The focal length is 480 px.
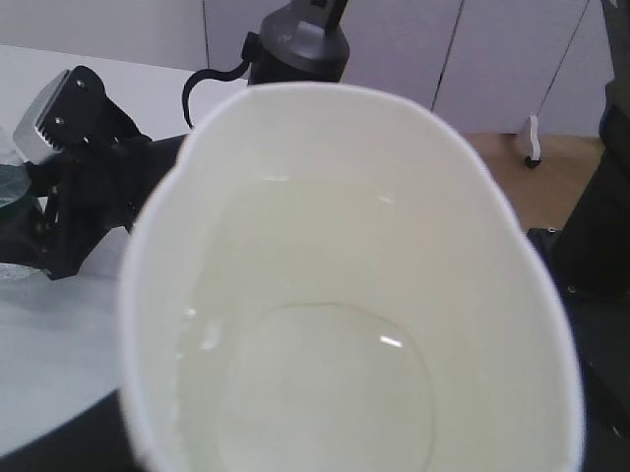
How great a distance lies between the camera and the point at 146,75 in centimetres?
66.1

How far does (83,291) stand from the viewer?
1.300ft

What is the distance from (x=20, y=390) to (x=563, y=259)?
17.43 inches

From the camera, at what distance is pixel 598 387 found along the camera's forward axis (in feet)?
1.22

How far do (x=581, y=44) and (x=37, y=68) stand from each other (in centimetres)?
185.8

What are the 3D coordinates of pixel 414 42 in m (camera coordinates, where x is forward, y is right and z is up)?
(1.720, 0.352, 0.626)

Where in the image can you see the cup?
[346, 246]

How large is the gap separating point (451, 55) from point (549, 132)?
0.66 metres

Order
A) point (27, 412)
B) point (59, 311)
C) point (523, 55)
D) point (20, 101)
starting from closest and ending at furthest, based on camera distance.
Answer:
point (27, 412) → point (59, 311) → point (20, 101) → point (523, 55)

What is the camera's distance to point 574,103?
2031 millimetres

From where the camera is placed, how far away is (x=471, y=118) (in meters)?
2.02

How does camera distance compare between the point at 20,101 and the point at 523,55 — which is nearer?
the point at 20,101

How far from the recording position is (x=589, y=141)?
220.7cm

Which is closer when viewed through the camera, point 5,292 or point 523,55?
point 5,292

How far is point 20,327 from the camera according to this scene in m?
0.37

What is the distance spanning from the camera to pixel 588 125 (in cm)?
212.5

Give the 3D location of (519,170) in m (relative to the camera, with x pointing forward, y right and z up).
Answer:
(2.026, 0.848, 0.206)

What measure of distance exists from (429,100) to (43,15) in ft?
4.57
